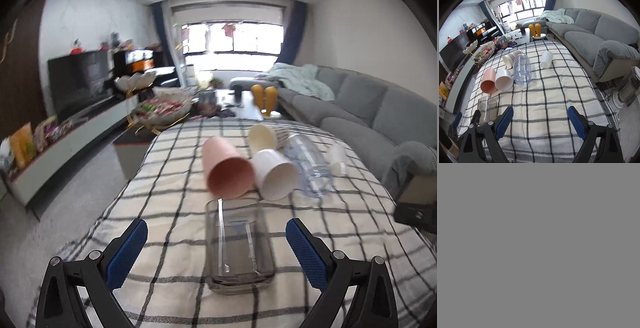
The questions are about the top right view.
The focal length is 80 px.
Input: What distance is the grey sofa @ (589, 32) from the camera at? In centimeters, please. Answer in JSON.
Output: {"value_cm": 88}
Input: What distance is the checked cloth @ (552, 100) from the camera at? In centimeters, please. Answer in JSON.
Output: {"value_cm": 23}
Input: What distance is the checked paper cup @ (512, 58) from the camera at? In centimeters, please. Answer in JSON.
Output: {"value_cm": 32}
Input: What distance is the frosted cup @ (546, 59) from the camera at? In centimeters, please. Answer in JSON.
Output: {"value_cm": 29}
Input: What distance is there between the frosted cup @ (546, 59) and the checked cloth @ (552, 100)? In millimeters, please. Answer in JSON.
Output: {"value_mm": 160}
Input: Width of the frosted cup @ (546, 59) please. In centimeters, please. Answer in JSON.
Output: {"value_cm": 5}
